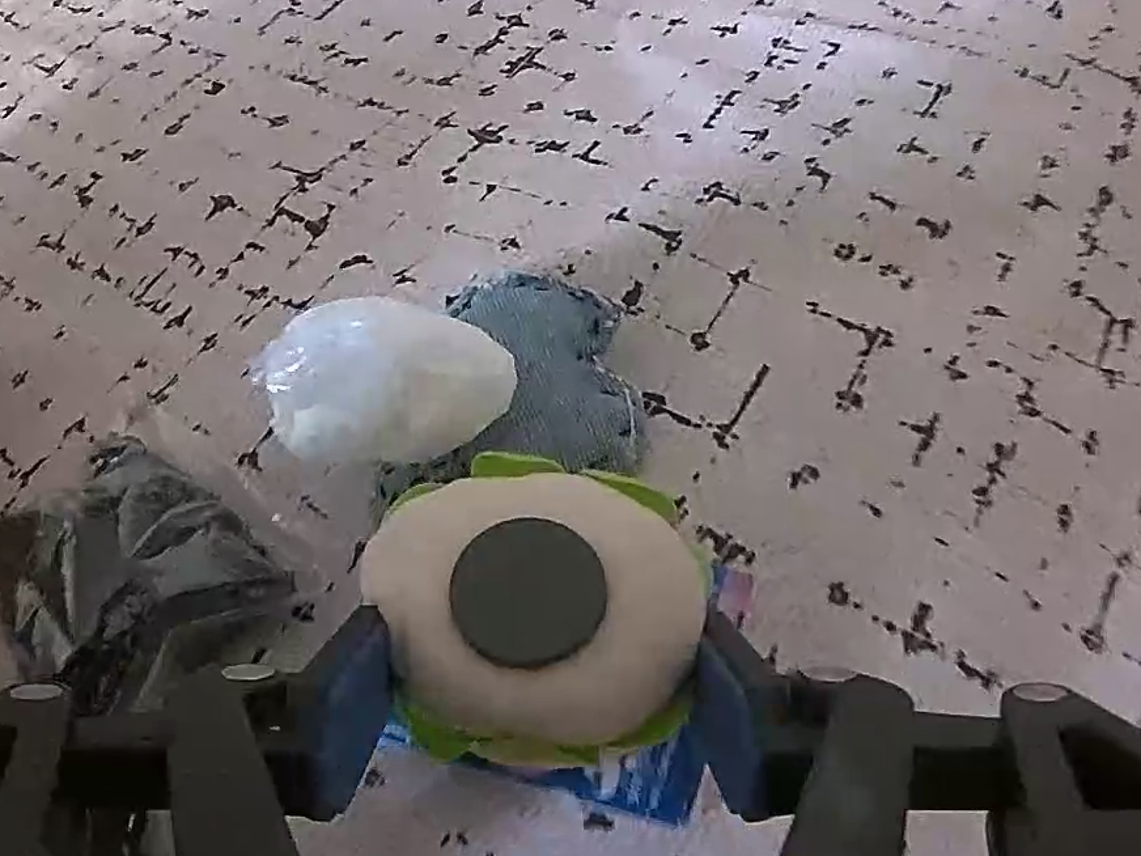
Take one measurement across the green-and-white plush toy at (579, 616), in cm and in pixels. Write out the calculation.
Physical span ≈ 4.9 cm
Edge pixels: (362, 594), (702, 629)
Span in pixels = √((702 − 362)² + (629 − 594)²) = 342 px
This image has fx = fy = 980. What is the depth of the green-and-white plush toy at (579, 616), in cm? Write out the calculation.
Depth = focal length × physical span ÷ span in pixels = 980 × 4.9 ÷ 342 = 14.0 cm
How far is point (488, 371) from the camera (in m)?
0.20
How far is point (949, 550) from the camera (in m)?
0.20
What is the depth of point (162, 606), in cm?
19.5
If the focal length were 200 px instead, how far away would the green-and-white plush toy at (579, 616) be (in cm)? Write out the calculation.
Depth = focal length × physical span ÷ span in pixels = 200 × 4.9 ÷ 342 = 2.9 cm
